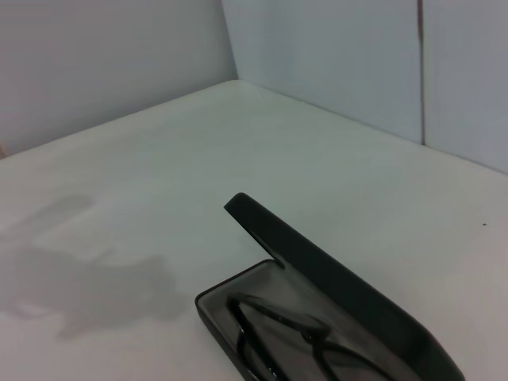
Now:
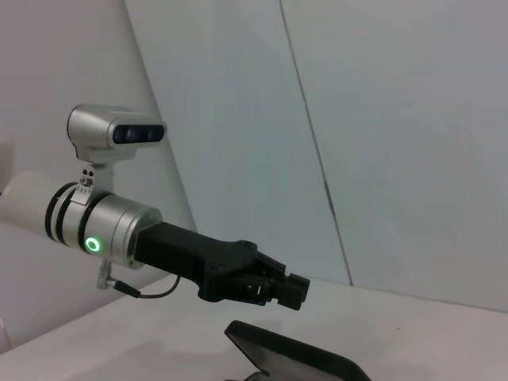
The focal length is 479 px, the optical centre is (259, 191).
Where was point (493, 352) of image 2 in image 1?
out of view
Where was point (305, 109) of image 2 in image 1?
out of view
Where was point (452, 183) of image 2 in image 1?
out of view
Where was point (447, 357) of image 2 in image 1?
out of view
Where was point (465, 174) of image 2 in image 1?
out of view
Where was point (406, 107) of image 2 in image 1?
out of view
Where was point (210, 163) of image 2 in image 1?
out of view
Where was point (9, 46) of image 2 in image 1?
out of view
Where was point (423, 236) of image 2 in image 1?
out of view
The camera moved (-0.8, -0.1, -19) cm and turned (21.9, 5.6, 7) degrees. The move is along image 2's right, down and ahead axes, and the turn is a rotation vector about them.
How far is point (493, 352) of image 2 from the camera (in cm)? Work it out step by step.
Match in image 1: out of view, so can't triangulate
Depth: about 47.5 cm
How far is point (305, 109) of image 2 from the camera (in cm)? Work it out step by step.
Match in image 1: out of view, so can't triangulate
Depth: about 67.5 cm
